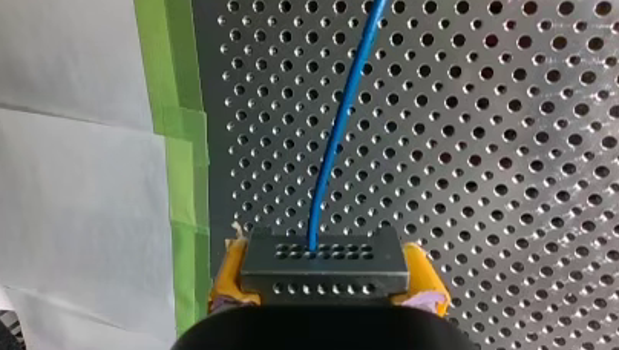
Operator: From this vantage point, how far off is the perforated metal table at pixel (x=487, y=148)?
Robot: About 323 mm.
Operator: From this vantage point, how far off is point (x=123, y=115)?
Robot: About 409 mm.
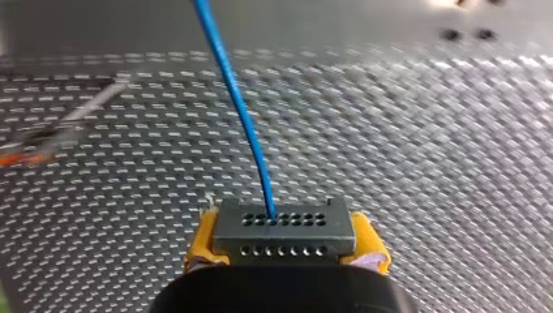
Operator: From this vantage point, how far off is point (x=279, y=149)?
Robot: About 402 mm.
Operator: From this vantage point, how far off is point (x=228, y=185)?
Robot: About 422 mm.
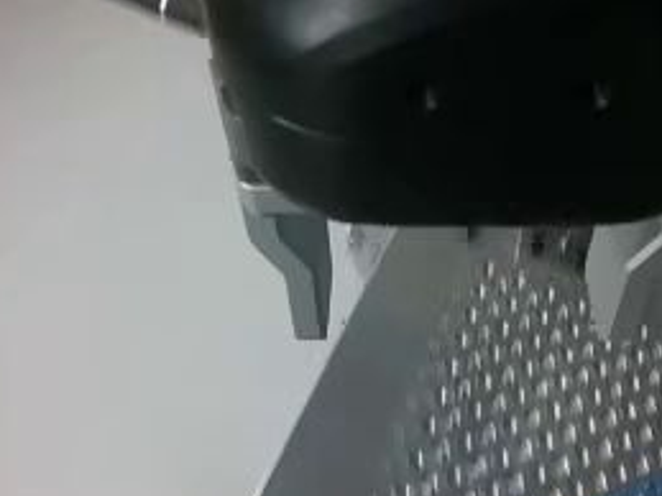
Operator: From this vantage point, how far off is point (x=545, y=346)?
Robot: About 436 mm.
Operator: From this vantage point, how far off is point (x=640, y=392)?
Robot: About 424 mm.
